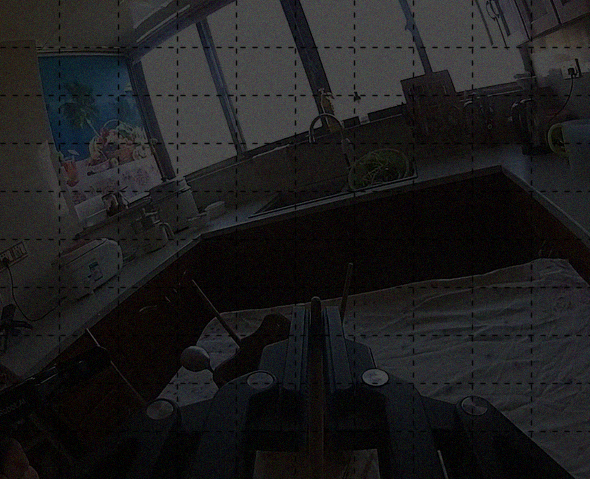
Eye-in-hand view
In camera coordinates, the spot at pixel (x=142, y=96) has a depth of 2.20 m.
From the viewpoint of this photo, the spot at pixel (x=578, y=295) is 0.38 m away.
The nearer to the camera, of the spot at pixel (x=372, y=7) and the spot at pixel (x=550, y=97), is the spot at pixel (x=550, y=97).
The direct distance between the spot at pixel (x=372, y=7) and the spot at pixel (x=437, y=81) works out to 0.70 m.
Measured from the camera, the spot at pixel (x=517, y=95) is 1.31 m away.
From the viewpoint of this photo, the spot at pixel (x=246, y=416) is 0.07 m away.
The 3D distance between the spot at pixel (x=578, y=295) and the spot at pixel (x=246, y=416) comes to 0.57 m.
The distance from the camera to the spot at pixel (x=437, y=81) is 1.36 m.
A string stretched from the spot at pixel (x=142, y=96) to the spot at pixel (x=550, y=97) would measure 2.82 m.
